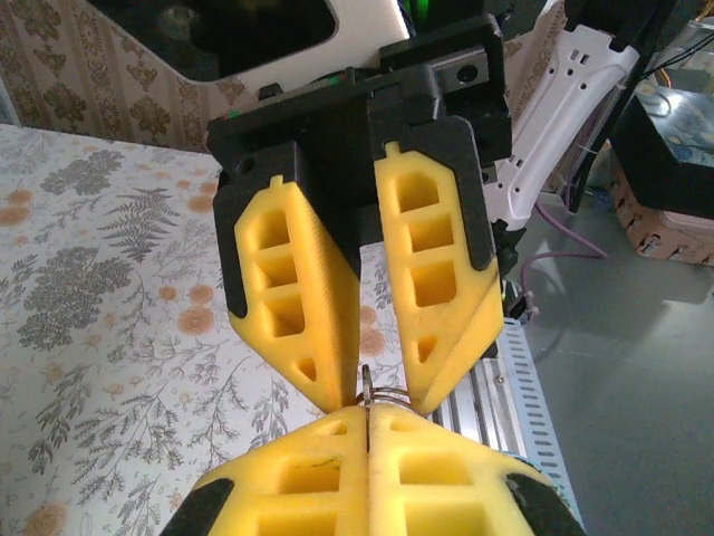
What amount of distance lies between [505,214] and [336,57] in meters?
0.368

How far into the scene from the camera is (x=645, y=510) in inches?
16.95

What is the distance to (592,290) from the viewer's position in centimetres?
64.8

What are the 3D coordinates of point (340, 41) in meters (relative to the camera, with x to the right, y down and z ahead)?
(-0.005, -0.062, 0.118)

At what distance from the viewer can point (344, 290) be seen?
13.6cm

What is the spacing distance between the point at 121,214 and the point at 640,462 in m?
0.712

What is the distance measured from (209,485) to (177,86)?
0.784m

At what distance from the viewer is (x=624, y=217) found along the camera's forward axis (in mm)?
754

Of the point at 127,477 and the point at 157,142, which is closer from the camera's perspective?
the point at 127,477

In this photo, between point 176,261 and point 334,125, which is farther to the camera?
point 176,261

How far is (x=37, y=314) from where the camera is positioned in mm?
473

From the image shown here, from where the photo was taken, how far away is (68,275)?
0.516m

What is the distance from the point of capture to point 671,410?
1.705 feet

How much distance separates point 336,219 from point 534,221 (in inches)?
26.74

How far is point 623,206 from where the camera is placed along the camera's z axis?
757 mm

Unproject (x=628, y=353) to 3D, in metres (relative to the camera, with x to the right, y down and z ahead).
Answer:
(0.357, 0.113, 0.573)

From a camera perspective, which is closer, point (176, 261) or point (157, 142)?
point (176, 261)
